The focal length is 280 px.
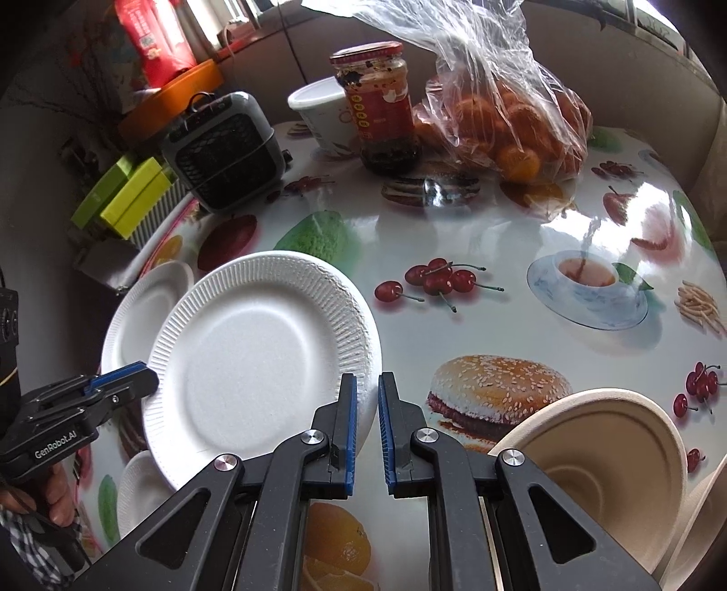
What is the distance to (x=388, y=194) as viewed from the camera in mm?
247

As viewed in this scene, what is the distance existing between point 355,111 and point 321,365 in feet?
0.727

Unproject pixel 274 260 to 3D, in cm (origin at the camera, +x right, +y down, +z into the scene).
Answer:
(-5.5, -3.1, 16.6)

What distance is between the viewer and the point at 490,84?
174mm

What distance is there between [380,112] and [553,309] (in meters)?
0.212

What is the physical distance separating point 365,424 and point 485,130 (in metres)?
0.255

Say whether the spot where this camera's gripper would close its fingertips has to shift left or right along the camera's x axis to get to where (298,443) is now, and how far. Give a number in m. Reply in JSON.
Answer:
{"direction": "left", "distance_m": 0.020}

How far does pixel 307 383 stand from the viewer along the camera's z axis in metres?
0.141

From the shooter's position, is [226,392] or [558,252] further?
[558,252]

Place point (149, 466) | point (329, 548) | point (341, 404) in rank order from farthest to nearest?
1. point (149, 466)
2. point (329, 548)
3. point (341, 404)

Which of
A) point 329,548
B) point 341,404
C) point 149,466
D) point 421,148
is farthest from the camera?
point 421,148

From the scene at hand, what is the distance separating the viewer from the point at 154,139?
1.295ft

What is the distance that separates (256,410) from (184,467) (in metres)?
0.061

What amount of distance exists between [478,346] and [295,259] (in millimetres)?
122

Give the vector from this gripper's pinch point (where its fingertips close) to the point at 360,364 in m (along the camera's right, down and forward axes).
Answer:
(-0.002, -0.010, 0.004)

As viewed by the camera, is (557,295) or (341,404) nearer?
(341,404)

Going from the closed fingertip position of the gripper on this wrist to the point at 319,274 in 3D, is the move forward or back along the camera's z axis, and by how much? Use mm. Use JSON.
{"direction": "forward", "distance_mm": 26}

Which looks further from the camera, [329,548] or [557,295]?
[557,295]

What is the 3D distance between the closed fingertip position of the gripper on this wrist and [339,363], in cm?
1.8

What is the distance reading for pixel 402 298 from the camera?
18.9 centimetres

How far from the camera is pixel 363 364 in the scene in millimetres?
132

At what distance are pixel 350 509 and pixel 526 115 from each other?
32.7cm

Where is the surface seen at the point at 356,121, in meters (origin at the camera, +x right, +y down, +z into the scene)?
(-0.006, -0.177, 0.221)

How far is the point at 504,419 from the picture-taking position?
0.437 ft

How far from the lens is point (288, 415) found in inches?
5.35

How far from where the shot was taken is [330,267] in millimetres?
155

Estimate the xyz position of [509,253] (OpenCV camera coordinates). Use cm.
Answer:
(10.8, -4.1, 18.4)
